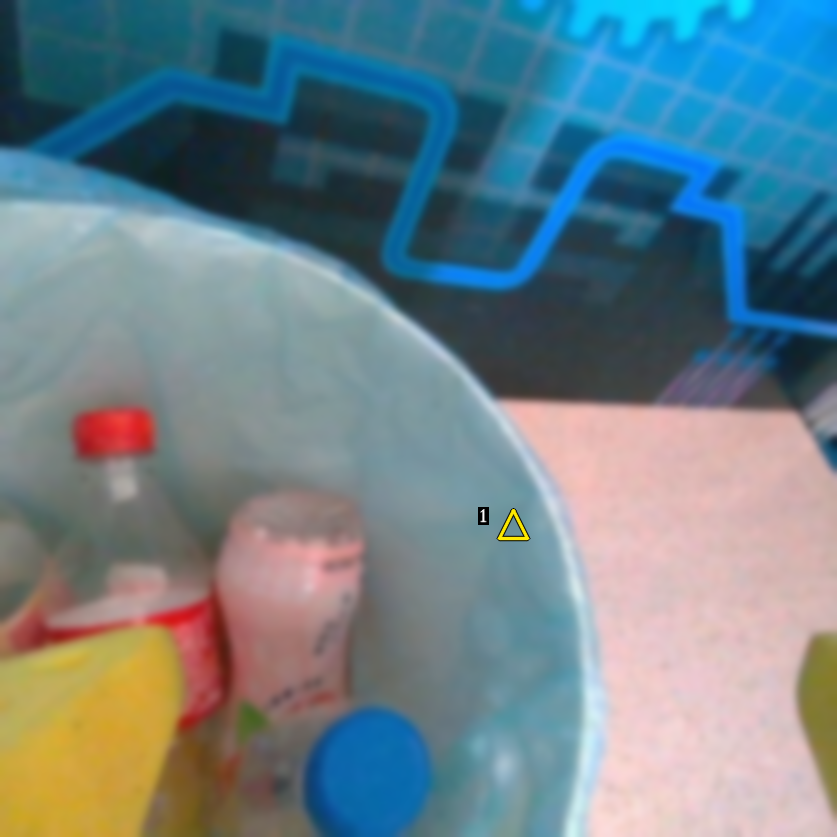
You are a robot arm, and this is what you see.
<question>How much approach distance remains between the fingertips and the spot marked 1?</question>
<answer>128 mm</answer>
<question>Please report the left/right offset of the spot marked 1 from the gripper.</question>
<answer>9 mm to the right</answer>
